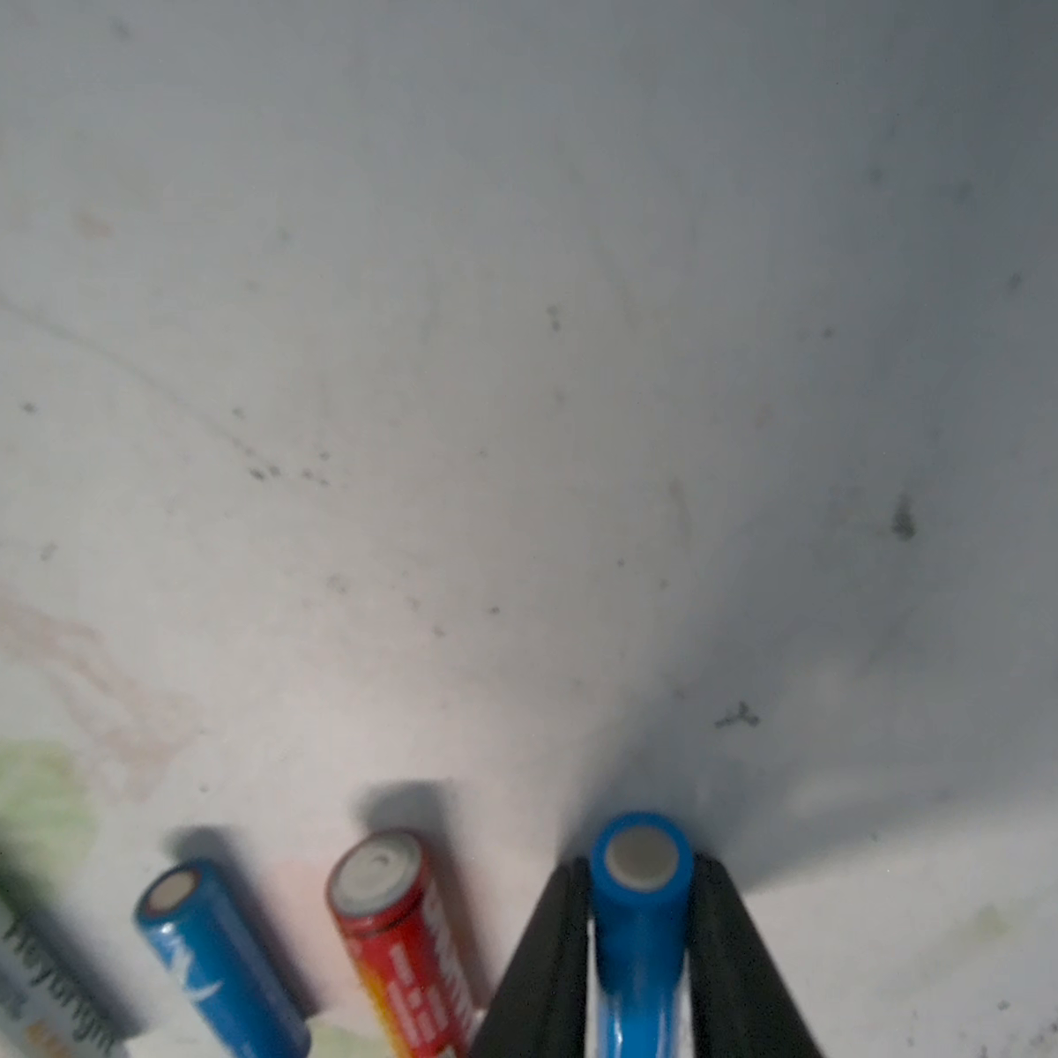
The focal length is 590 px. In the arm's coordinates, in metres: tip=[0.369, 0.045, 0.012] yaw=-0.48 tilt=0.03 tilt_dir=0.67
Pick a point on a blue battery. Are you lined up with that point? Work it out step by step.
Blue battery: at (639, 924)
Where the gripper would land: (622, 882)
Offset right in the image ≈ 0.002 m
Offset up in the image ≈ 0.009 m (measured in the arm's xy plane; from this camera angle, the point appears below the landing spot)
Image right, in the arm's axes = (cos(yaw), sin(yaw)) = (cos(-0.48), sin(-0.48)) = (0.887, -0.462)
Image up, in the arm's axes = (-sin(yaw), cos(yaw)) = (0.462, 0.887)
Move = offset right × image right + offset up × image up = 0.002 × (0.887, -0.462) + 0.009 × (0.462, 0.887) = (0.006, 0.007) m
Goal = tip + move = (0.369, 0.045) + (0.006, 0.007) = (0.375, 0.052) m
Distance to move = √(0.006² + 0.007²) = 0.009 m
Lined up (within 0.02 m)? 0.009 < 0.02, so yes
